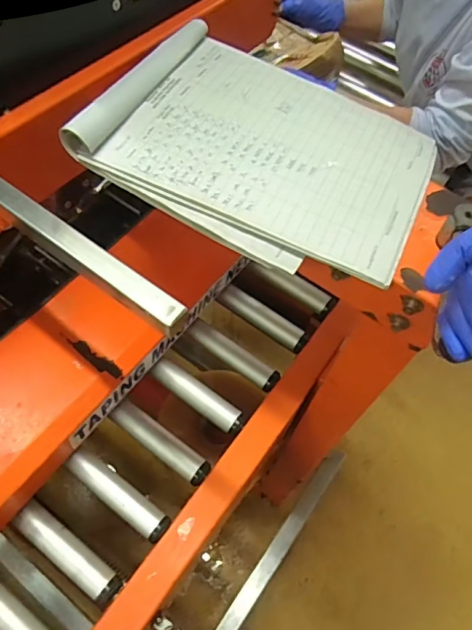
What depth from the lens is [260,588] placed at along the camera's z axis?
3.507 ft

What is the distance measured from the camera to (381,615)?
124.6 cm

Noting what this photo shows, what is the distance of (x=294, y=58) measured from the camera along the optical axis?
75.1cm

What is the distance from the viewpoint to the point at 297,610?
1.21 m

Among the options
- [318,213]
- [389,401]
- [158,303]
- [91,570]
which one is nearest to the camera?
[158,303]

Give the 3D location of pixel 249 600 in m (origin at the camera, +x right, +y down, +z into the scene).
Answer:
(0.029, 0.620, 1.054)

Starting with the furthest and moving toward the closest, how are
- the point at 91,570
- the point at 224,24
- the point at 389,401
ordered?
1. the point at 389,401
2. the point at 224,24
3. the point at 91,570

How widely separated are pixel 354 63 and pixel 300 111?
0.72 metres

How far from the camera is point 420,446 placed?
54.69 inches

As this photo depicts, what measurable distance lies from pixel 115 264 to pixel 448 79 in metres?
0.57

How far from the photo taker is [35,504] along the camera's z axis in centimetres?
53.4

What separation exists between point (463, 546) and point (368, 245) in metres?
1.22

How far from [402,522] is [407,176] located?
118.0 cm

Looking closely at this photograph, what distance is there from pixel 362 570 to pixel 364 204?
119.0 centimetres

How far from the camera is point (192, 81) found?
1.554 feet

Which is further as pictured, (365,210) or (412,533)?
(412,533)

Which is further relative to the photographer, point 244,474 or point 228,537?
point 228,537

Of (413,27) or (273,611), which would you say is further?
(273,611)

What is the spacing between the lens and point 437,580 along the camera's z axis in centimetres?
127.6

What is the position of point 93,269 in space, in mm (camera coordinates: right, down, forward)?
(-101, -32, 344)

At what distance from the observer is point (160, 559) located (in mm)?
521

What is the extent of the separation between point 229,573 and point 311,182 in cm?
115.7

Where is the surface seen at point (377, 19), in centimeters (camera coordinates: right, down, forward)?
(26.7, -55.5, 91.5)
